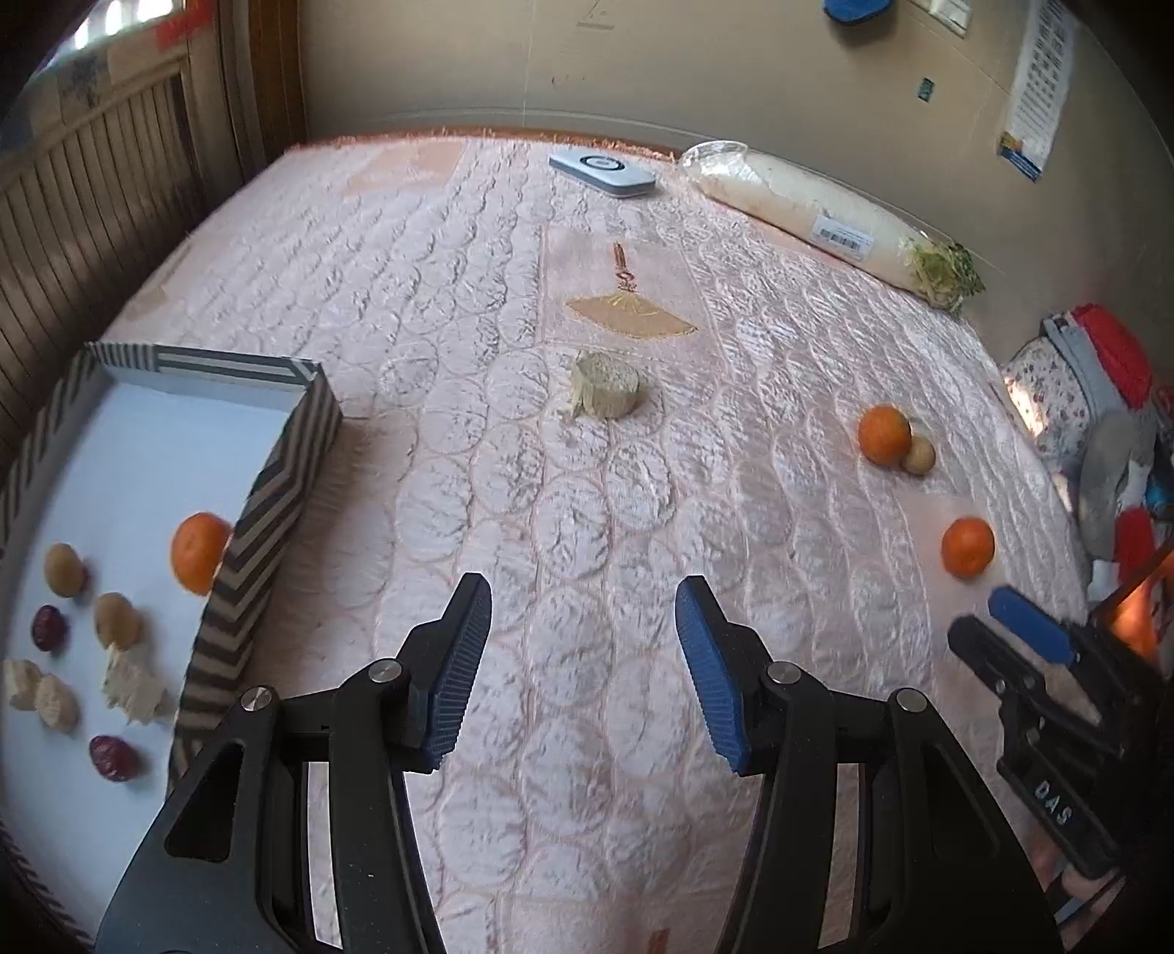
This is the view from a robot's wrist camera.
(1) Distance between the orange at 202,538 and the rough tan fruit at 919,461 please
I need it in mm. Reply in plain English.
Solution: Somewhere around 344 millimeters.
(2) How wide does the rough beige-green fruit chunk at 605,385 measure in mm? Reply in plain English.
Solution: About 30 millimeters, judging by the image.
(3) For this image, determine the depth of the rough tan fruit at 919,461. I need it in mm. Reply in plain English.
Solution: I'd say 207 millimeters.
